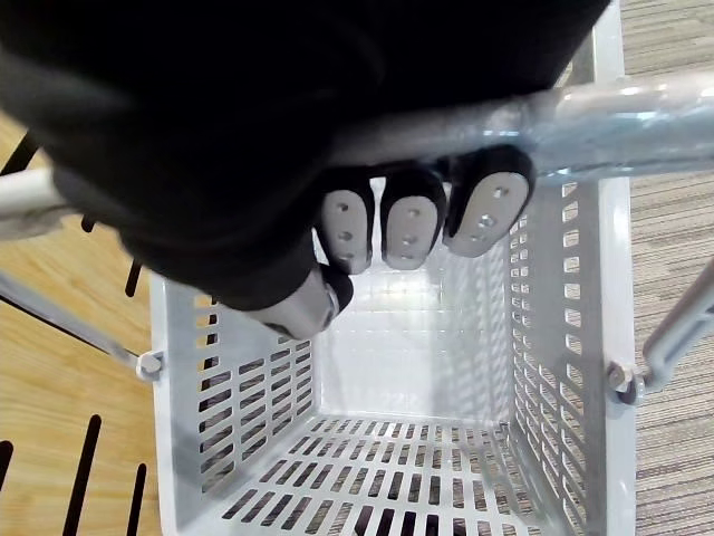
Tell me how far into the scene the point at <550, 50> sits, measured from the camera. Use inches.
2.2 in.
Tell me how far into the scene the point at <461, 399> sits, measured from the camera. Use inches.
13.6 in.
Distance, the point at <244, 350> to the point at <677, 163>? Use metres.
0.270 m.
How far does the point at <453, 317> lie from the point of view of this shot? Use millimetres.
351 mm.
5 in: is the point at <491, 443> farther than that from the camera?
Yep.
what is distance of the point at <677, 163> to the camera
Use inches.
2.7 in.
